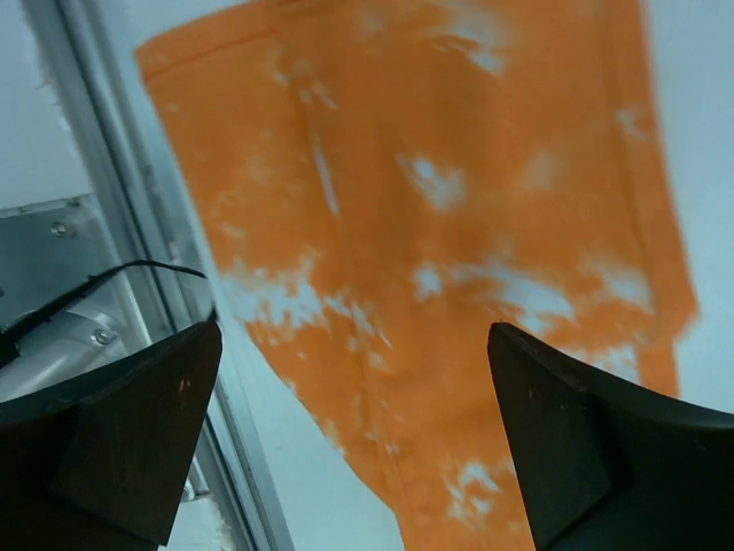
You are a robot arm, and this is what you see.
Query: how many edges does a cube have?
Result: twelve edges
Query: So is point (x=379, y=334) further from the camera than 310 mm, would you say? Reply YES or NO.
Result: NO
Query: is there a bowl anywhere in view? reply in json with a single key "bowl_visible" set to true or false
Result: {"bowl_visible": false}
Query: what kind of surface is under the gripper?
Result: it's a plain, pale flat surface with a metal rail along one side.
Query: Need to know the nearer one: point (x=313, y=402) or point (x=234, y=140).
Result: Point (x=234, y=140)
Query: Point (x=61, y=246): how much farther than point (x=544, y=524)? Roughly is fine.
Result: Approx. 123 mm
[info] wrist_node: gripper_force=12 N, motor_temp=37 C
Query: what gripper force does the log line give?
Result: the log gives a gripper force of 12 n.
Query: Quick one: depth of the point at (x=459, y=230)? Roughly is fine.
Result: Approx. 214 mm
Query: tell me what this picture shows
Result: two dark gripper fingers are over a piece of orange cloth with white blotches, lying on a pale surface beside a metal frame and a black cable.
